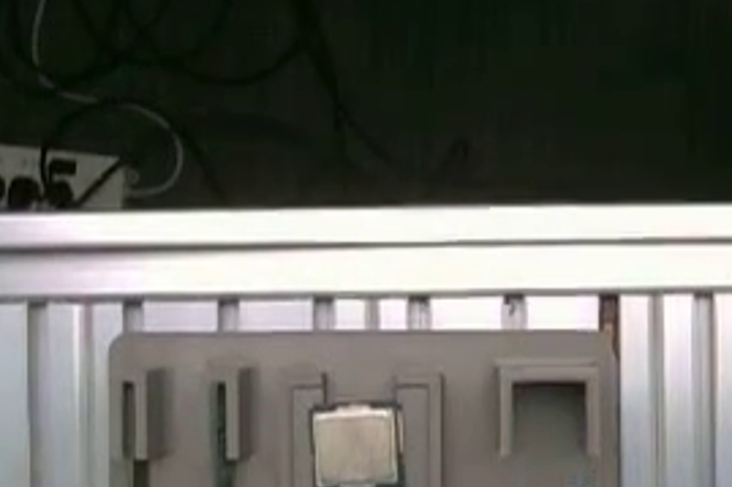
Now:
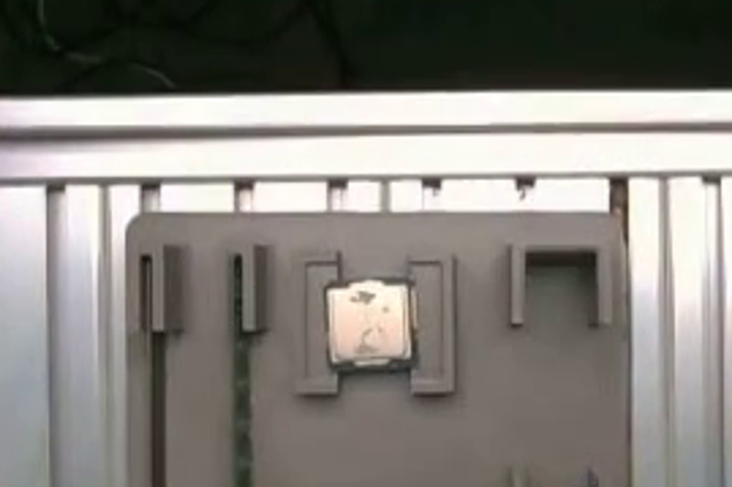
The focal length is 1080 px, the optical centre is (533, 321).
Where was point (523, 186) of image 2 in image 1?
[512, 302]
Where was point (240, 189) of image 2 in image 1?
[224, 306]
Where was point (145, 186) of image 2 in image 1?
[128, 303]
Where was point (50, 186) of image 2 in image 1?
[31, 303]
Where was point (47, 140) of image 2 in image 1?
[28, 254]
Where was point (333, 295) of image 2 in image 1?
[318, 419]
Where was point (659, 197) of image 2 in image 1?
[651, 314]
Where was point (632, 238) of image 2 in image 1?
[623, 356]
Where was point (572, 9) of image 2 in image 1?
[569, 48]
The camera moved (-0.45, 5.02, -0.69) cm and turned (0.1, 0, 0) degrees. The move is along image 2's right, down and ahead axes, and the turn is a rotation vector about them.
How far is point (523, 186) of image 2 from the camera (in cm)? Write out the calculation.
In image 1: (512, 302)
Lens distortion: small
With the camera's turn undone = (512, 302) rotated by (-0.1, 0, 0) degrees = (512, 304)
Disparity in y = 304 - 186 = 118 px
Pixels from centre = 304 - 321 = -17 px
Depth = (focal length * move down - pixels from centre * move ahead) / disparity = (1080 * 5.02 - (-17) * (-0.69)) / 118 = (5421.6 - 11.73) / 118 = 5409.87 / 118 = 45.8 cm
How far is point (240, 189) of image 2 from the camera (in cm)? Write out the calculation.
In image 1: (224, 306)
Lens distortion: small
With the camera's turn undone = (224, 306) rotated by (-0.1, 0, 0) degrees = (224, 308)
Disparity in y = 308 - 189 = 119 px
Pixels from centre = 308 - 321 = -13 px
Depth = (focal length * move down - pixels from centre * move ahead) / disparity = (1080 * 5.02 - (-13) * (-0.69)) / 119 = (5421.6 - 8.97) / 119 = 5412.63 / 119 = 45.5 cm
